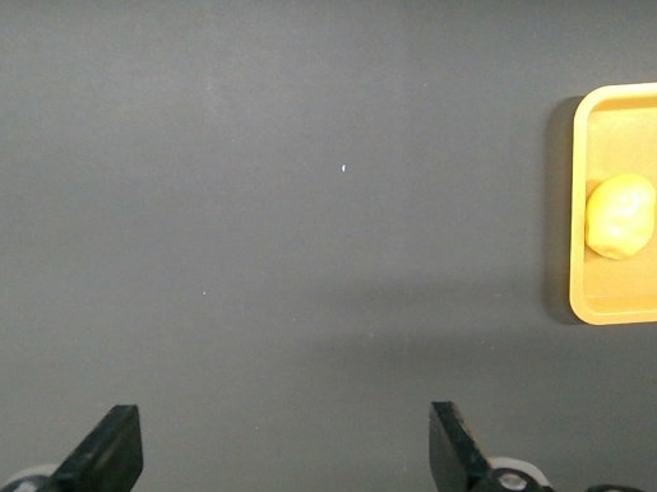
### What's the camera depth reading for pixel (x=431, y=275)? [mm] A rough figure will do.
About 586 millimetres.

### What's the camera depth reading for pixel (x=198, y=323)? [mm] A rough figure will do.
About 592 millimetres.

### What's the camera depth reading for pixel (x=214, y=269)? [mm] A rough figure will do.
About 580 millimetres.

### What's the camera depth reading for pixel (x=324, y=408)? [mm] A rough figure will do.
About 614 millimetres.

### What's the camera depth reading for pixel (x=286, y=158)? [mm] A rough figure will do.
About 560 millimetres.

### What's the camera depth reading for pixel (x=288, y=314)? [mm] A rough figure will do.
About 592 millimetres.

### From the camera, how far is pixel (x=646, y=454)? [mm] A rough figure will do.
About 633 millimetres.

